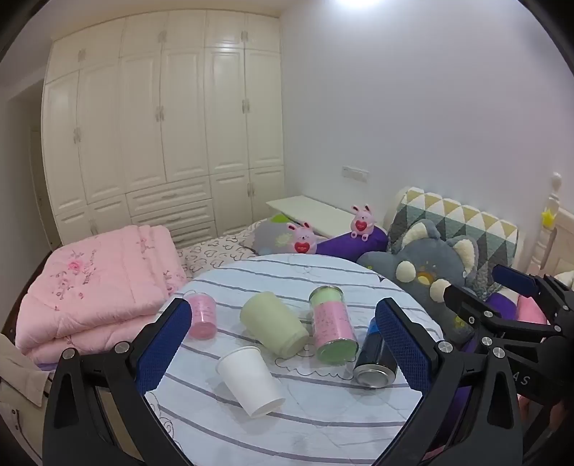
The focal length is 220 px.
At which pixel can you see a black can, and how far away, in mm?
(377, 355), 254 mm

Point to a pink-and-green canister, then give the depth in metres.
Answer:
(332, 325), 0.311 metres

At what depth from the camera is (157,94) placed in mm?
1367

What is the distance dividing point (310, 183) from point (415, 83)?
4.189ft

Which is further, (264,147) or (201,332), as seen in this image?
(264,147)

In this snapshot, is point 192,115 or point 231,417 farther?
point 192,115

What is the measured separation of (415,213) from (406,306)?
0.717m

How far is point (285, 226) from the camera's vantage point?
1449 millimetres

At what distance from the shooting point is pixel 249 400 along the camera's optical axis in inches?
8.28

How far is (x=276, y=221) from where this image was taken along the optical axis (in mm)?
1558

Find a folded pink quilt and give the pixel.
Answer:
(96,291)

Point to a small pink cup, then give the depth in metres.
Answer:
(202, 316), 0.342 metres

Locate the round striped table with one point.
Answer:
[316, 424]

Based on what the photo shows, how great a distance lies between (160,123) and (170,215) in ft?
2.735

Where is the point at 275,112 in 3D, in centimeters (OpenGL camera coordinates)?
(-11.4, 121.5, -200.3)

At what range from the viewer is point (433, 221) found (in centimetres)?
87.4

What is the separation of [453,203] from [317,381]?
40.48 inches

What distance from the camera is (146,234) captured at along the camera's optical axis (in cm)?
124.1

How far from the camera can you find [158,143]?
155.2cm

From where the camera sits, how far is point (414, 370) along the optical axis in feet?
0.215

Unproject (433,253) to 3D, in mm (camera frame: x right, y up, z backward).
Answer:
(600, -83, -764)

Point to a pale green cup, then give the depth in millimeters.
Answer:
(273,324), 322 millimeters

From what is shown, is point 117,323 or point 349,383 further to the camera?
point 117,323
